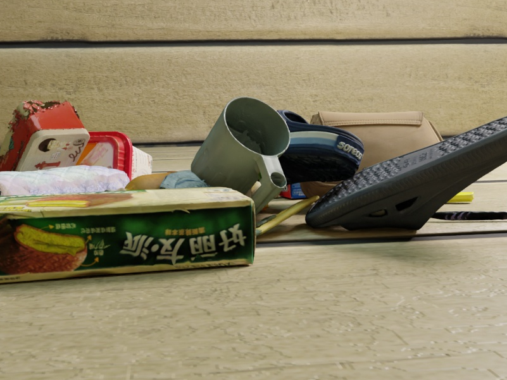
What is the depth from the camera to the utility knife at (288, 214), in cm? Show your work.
Edge pixels: (255, 233), (318, 196)
True size parallel to the image plane ~ 8.4 cm
Apparent size = sqrt((318 - 255)**2 + (233 - 196)**2) = 73 px
Focal length ~ 580 px
Distance = focal length * true size / apparent size = 580 * 8.4 / 73 = 66.7 cm
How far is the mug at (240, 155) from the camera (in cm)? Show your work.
Edge pixels: (263, 101), (212, 187)
True size parallel to the image plane ~ 11.5 cm
Apparent size = sqrt((263 - 212)**2 + (187 - 101)**2) = 100 px
Distance = focal length * true size / apparent size = 580 * 11.5 / 100 = 66.7 cm
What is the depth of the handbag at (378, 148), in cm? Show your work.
Edge pixels: (301, 188), (435, 128)
True size parallel to the image plane ~ 21.2 cm
Apparent size = sqrt((435 - 301)**2 + (188 - 128)**2) = 147 px
Distance = focal length * true size / apparent size = 580 * 21.2 / 147 = 83.6 cm
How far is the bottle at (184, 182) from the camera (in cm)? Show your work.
Edge pixels: (133, 178), (260, 185)
True size parallel to the image plane ~ 15.8 cm
Apparent size = sqrt((260 - 133)**2 + (185 - 178)**2) = 127 px
Distance = focal length * true size / apparent size = 580 * 15.8 / 127 = 72.2 cm
